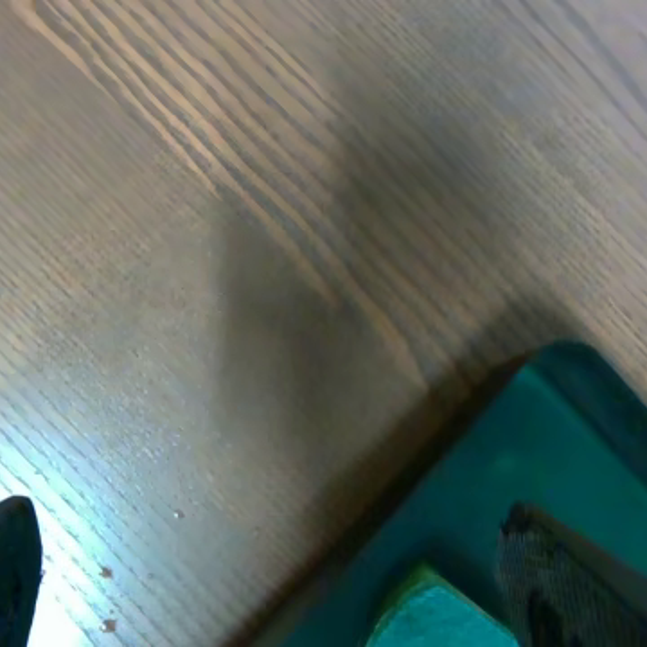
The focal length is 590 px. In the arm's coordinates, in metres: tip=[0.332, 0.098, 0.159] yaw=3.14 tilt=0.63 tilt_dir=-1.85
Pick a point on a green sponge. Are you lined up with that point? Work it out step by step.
Green sponge: at (432, 619)
Spot straight below the gripper: (193, 455)
Offset right in the image: about 0.095 m
Offset up in the image: about -0.064 m
Image right, in the arm's axes = (cos(yaw), sin(yaw)) = (cos(3.14), sin(3.14)) = (-1.000, 0.002)
Image up, in the arm's axes = (-sin(yaw), cos(yaw)) = (-0.002, -1.000)
Move = offset right * image right + offset up * image up = 0.095 * (-1.000, 0.002) + (-0.064) * (-0.002, -1.000) = (-0.095, 0.064) m
Goal = tip + move = (0.332, 0.098) + (-0.095, 0.064) = (0.237, 0.162) m
Length of the move = sqrt((-0.095)^2 + 0.064^2) = 0.115 m
Lined up (within 0.02 m)? 0.115 >= 0.02, so no
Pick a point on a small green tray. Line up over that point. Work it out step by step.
Small green tray: at (567, 448)
Spot straight below the gripper: (193, 455)
Offset right in the image: about 0.182 m
Offset up in the image: about 0.002 m
Image right, in the arm's axes = (cos(yaw), sin(yaw)) = (cos(3.14), sin(3.14)) = (-1.000, 0.002)
Image up, in the arm's axes = (-sin(yaw), cos(yaw)) = (-0.002, -1.000)
Move = offset right * image right + offset up * image up = 0.182 * (-1.000, 0.002) + 0.002 * (-0.002, -1.000) = (-0.182, -0.002) m
Goal = tip + move = (0.332, 0.098) + (-0.182, -0.002) = (0.150, 0.096) m
Length of the move = sqrt((-0.182)^2 + (-0.002)^2) = 0.182 m
Lined up before moving (within 0.02 m)? 0.182 >= 0.02, so no
